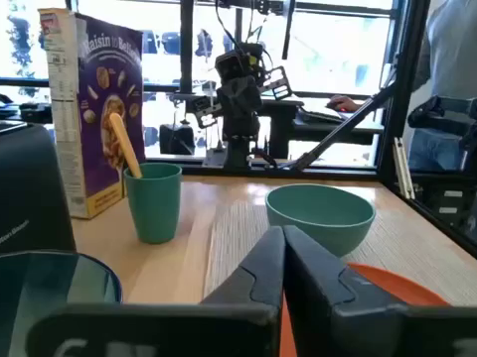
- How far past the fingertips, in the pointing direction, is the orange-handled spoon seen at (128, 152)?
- 34.3 cm
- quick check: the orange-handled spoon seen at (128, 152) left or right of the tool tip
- Left
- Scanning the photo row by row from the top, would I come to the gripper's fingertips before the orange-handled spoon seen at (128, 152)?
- No
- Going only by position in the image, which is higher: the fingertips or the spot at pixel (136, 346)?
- The fingertips
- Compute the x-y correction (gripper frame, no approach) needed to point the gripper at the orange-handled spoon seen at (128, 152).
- Left 18.3 cm, then down 6.0 cm
